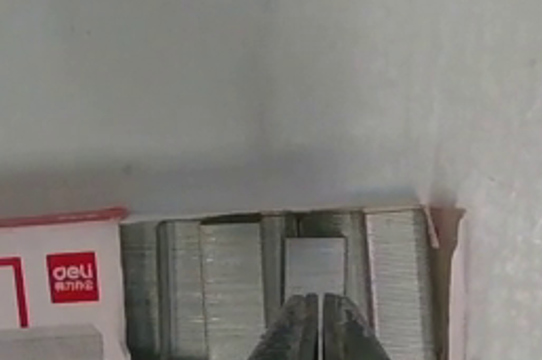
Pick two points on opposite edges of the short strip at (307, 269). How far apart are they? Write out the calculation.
Real size ~ 1.2 cm
Edge pixels: (285, 269), (344, 269)
Apparent size = 344 - 285 = 59 px
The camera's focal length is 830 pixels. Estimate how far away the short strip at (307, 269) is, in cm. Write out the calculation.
Distance from the camera = focal length * real size / apparent size = 830 * 1.2 / 59 = 16.9 cm
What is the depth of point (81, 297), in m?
0.160
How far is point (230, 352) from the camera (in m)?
0.168
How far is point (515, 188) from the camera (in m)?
0.166
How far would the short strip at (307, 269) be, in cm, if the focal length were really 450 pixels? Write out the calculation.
Distance from the camera = focal length * real size / apparent size = 450 * 1.2 / 59 = 9.2 cm
